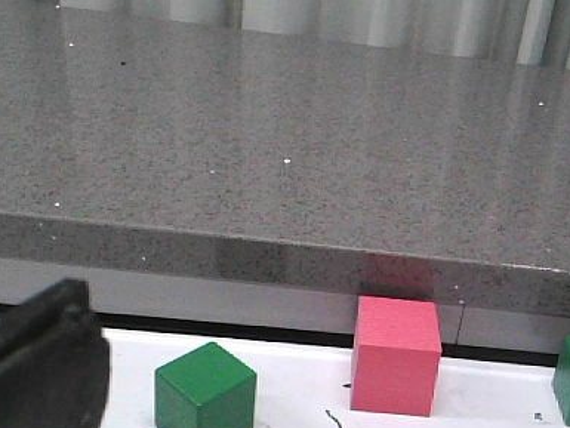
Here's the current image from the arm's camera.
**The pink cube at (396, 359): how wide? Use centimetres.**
About 5.9 cm, judging by the image.

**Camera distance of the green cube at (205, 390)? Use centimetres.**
Looks like 46.1 cm.

